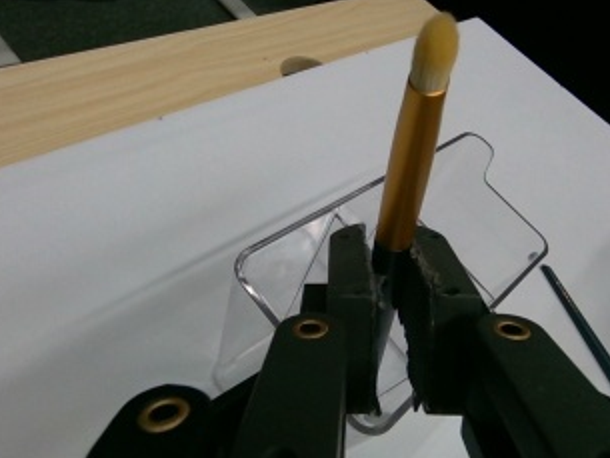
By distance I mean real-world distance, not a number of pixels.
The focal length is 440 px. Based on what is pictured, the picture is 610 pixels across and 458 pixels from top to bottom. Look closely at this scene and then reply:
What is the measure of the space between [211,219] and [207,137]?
0.211ft

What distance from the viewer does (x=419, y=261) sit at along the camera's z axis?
0.296ft

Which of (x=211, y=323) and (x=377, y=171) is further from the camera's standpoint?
(x=377, y=171)

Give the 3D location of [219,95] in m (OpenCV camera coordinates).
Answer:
(-0.065, -0.103, 0.342)

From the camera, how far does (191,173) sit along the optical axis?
0.267 meters

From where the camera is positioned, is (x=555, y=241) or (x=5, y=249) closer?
(x=5, y=249)

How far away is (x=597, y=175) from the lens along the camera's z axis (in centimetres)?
36.9

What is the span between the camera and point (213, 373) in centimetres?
20.2

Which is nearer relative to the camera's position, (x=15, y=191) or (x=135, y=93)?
(x=15, y=191)

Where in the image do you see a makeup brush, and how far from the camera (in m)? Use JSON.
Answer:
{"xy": [411, 165], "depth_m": 0.085}

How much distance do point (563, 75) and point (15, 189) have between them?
1.905 ft

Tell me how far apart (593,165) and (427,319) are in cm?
39.3

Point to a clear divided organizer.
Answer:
(487,199)

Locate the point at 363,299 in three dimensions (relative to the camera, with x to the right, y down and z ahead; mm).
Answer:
(11, 13, 79)

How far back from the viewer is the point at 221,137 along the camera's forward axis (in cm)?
28.9

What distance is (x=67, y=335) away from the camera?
0.657ft

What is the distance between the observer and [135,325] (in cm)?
20.9

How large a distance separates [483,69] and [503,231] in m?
0.296

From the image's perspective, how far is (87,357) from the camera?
0.197m
